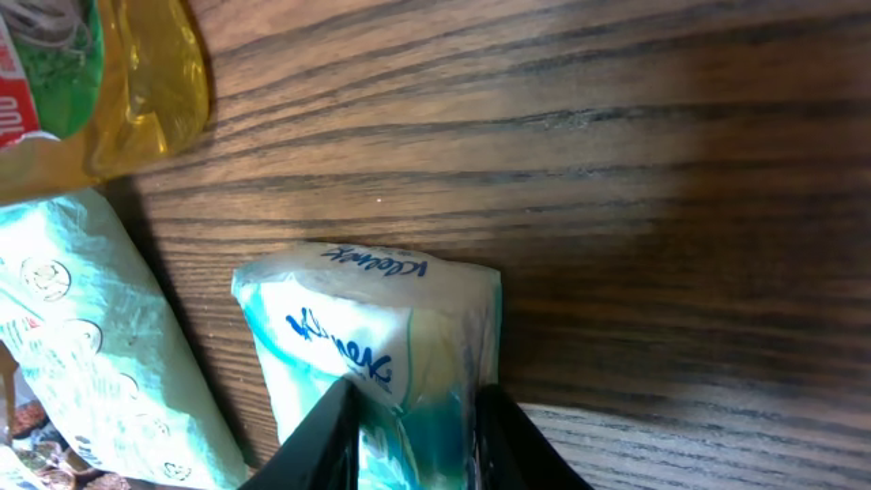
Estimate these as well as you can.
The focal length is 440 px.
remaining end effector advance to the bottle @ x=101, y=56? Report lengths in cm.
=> 1.9
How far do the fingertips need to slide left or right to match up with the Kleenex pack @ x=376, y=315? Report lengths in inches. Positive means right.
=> -0.4
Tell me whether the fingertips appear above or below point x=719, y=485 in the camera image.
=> above
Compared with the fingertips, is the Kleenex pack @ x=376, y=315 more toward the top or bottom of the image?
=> top
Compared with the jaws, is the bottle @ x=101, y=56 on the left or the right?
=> left
